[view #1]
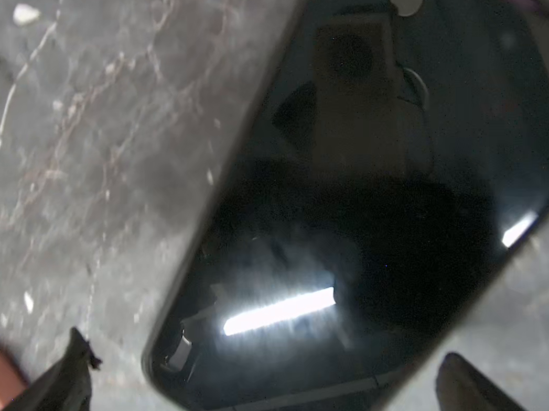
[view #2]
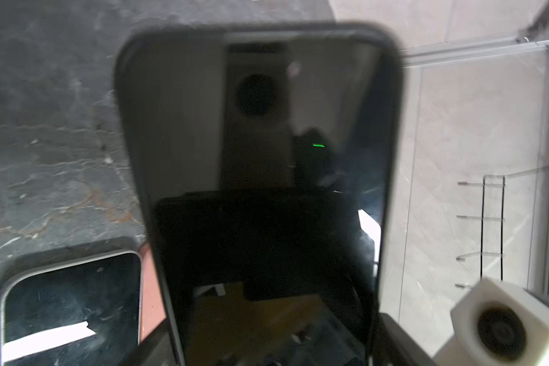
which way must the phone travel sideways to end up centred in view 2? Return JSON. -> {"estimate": "right"}
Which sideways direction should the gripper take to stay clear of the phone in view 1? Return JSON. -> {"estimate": "left"}
